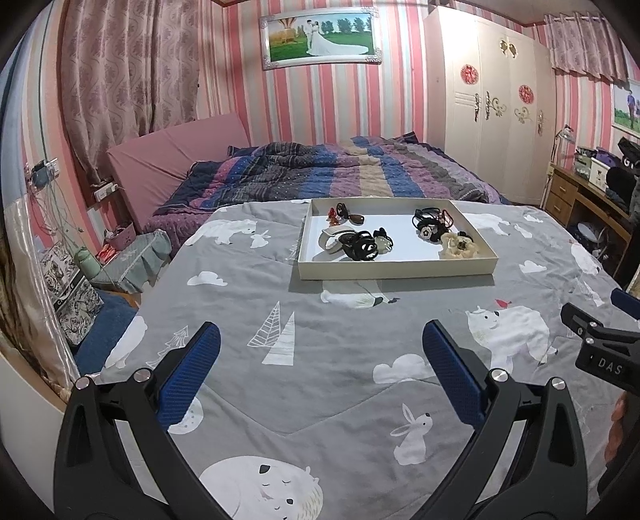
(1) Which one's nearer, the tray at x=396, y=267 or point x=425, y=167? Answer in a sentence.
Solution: The tray at x=396, y=267 and point x=425, y=167 differ in depth, and the closer of them is the tray at x=396, y=267.
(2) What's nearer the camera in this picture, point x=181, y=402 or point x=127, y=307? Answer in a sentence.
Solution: Out of point x=181, y=402 and point x=127, y=307, closest to the camera is point x=181, y=402.
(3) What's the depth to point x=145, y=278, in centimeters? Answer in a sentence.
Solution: The distance from the camera to point x=145, y=278 comes out to 104.4cm.
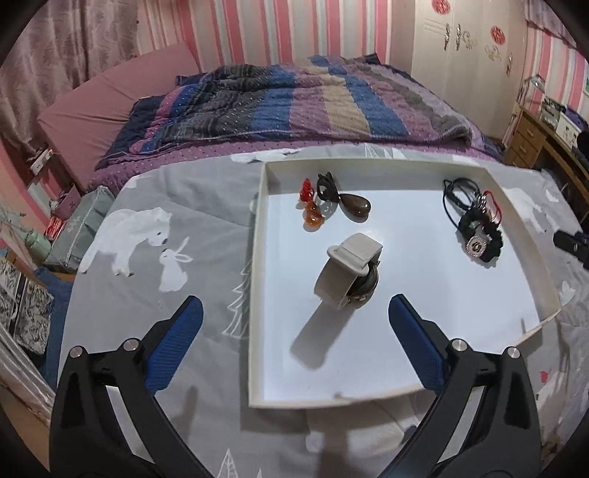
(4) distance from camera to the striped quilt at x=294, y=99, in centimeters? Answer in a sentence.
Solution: The distance from the camera to the striped quilt at x=294, y=99 is 101.8cm.
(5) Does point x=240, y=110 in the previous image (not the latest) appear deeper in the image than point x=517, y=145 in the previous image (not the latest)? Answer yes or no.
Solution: Yes
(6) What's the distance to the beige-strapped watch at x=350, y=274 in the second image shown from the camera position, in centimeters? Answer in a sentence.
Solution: The camera is separated from the beige-strapped watch at x=350, y=274 in the second image shown by 12.8cm.
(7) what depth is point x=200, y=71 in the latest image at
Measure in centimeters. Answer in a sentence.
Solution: Point x=200, y=71 in the latest image sits 199.6cm from the camera.
